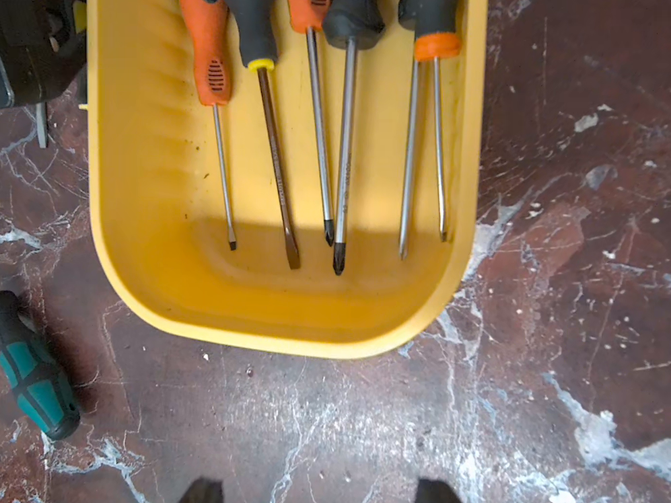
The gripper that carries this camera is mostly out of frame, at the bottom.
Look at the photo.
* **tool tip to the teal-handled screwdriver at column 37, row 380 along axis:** 15.1 centimetres
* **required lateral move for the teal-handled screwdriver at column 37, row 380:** left
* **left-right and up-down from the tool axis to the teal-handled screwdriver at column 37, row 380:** 17.4 centimetres to the left; 11.1 centimetres down
